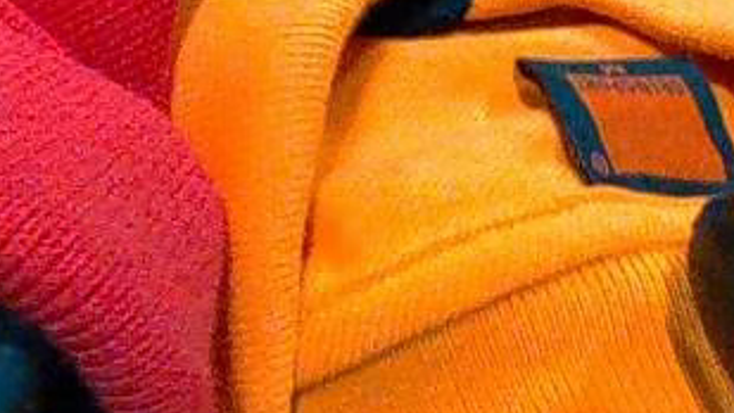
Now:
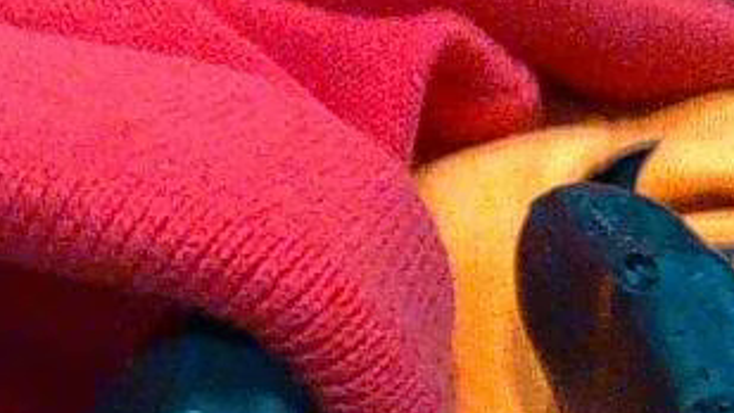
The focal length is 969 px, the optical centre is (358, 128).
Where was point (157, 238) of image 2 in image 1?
moved
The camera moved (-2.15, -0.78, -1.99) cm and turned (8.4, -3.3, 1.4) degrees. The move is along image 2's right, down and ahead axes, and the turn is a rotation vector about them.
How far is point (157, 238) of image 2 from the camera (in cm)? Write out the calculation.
Same point in image 1: it moved, so can't triangulate
Estimated depth ≈ 6.7 cm
